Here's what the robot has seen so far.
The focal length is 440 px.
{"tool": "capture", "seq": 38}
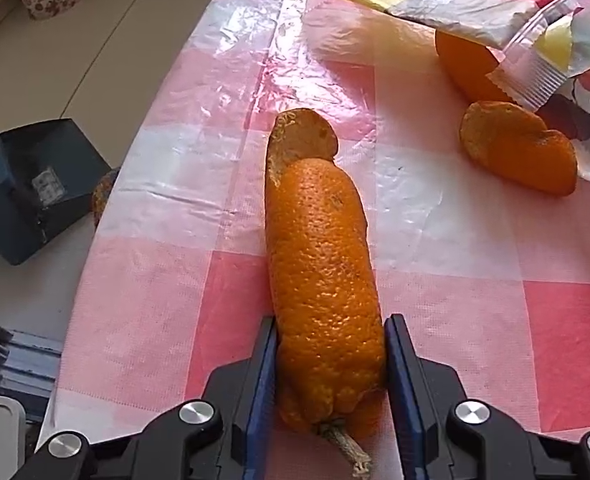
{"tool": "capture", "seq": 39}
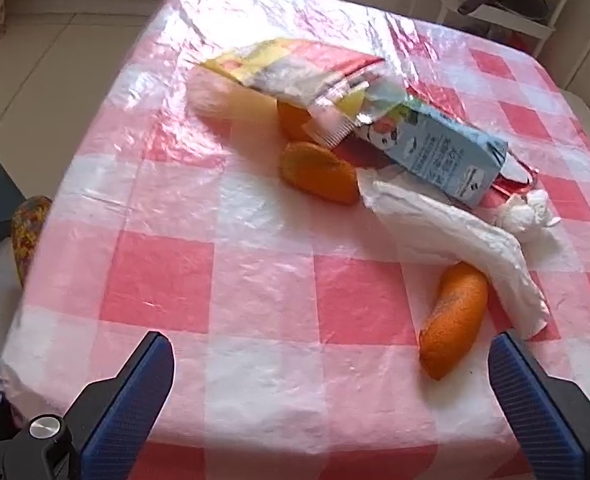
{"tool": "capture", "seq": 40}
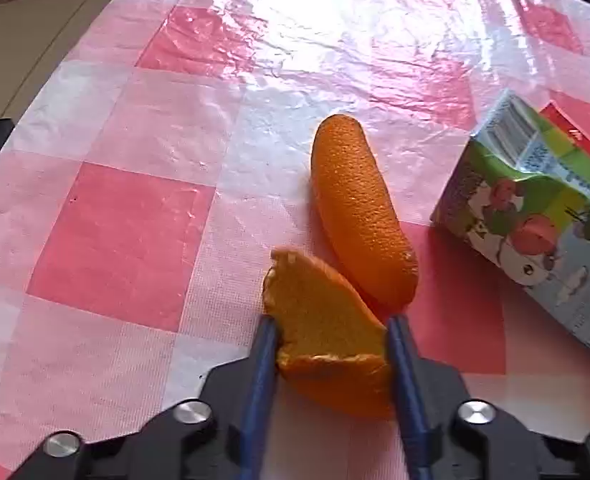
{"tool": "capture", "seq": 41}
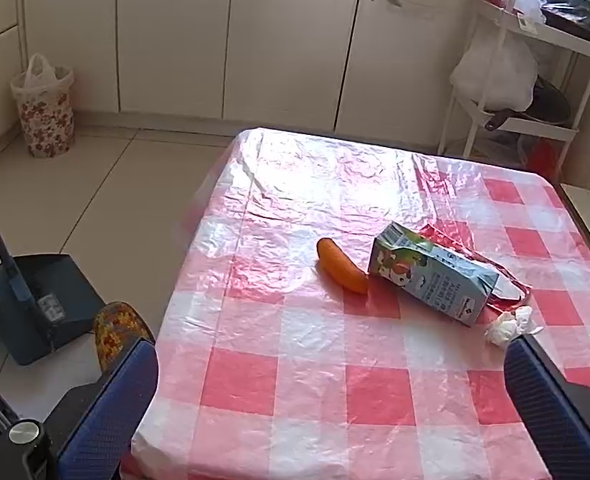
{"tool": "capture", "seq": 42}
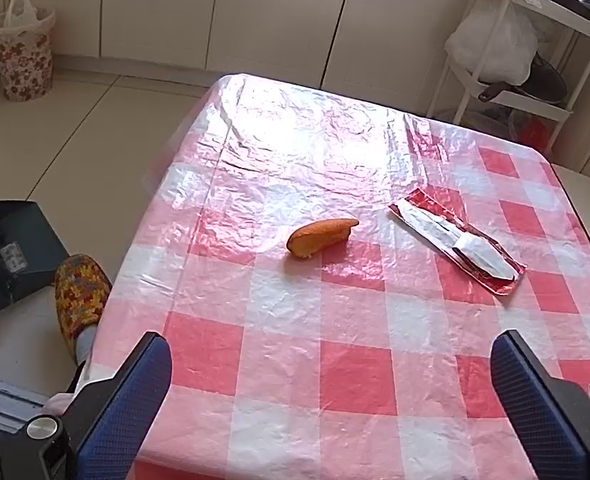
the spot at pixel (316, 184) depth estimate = 44.1 centimeters.
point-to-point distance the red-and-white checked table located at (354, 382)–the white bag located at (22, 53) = 128.5 centimeters.
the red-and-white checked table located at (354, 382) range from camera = 29.3 centimeters.
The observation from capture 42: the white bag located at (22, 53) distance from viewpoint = 102.8 centimeters.
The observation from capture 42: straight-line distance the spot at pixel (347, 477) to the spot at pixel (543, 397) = 19.4 centimeters.
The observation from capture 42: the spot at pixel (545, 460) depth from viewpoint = 7.5 centimeters.
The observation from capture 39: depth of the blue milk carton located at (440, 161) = 29.2 centimeters.
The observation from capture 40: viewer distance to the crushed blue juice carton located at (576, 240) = 12.1 centimeters.
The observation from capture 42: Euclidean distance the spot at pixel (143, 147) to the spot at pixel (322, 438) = 101.2 centimeters.
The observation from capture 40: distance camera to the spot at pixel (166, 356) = 12.6 centimeters.
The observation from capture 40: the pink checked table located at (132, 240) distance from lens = 14.3 centimeters.
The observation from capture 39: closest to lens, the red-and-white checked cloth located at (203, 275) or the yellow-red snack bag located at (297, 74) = The red-and-white checked cloth.
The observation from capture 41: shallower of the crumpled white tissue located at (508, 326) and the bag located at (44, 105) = The crumpled white tissue.
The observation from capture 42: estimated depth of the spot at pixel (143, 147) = 110.4 centimeters.
